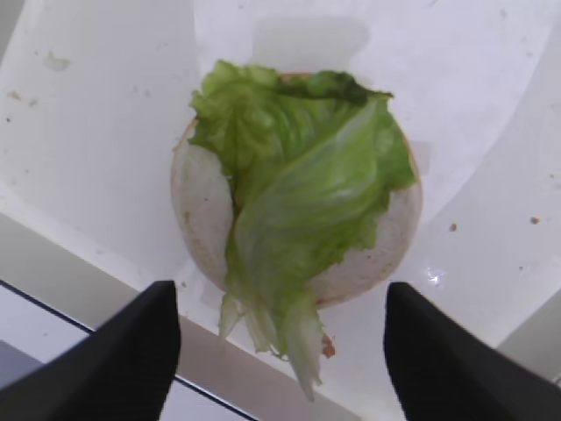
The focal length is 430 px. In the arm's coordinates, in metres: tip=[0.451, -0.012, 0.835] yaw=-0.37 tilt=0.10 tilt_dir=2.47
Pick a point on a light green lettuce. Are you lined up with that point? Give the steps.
Light green lettuce: pixel (298, 203)
Going straight down, the gripper lands at: (289, 272)
Error right in the image ≈ 0.003 m
Error up in the image ≈ 0.026 m
Image right, in the arm's axes = (cos(yaw), sin(yaw)) = (cos(-0.37), sin(-0.37)) = (0.932, -0.362)
Image up, in the arm's axes = (-sin(yaw), cos(yaw)) = (0.362, 0.932)
Move = error right × image right + error up × image up = 0.003 × (0.932, -0.362) + 0.026 × (0.362, 0.932) = (0.012, 0.023) m
New position = tip + move = (0.451, -0.012) + (0.012, 0.023) = (0.463, 0.011) m
Distance to move = √(0.012² + 0.023²) = 0.026 m
Lined up (within 0.02 m)? 0.026 ≥ 0.02, so no
